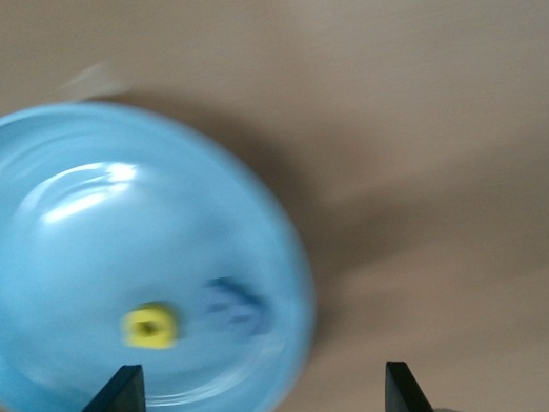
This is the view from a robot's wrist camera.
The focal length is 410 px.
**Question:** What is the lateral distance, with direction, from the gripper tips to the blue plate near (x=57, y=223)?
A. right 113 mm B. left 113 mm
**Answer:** B

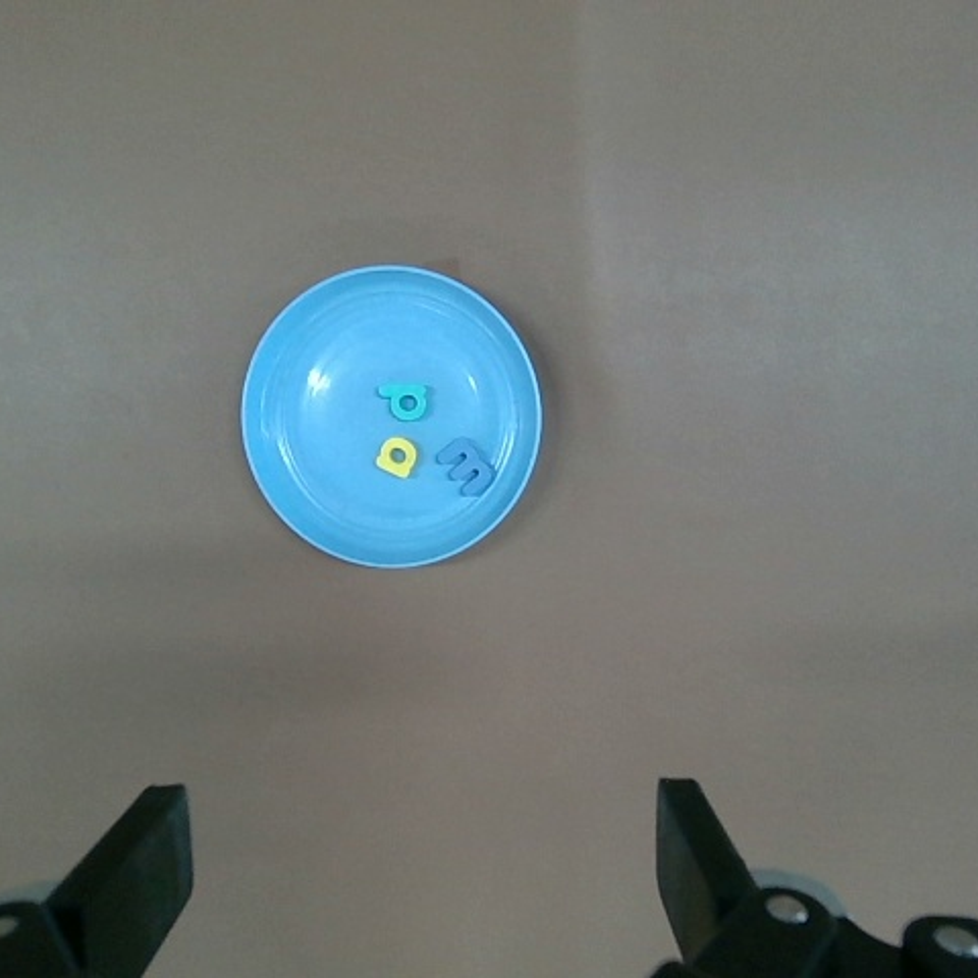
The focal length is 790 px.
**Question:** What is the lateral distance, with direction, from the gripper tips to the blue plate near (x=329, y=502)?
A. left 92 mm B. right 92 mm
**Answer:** A

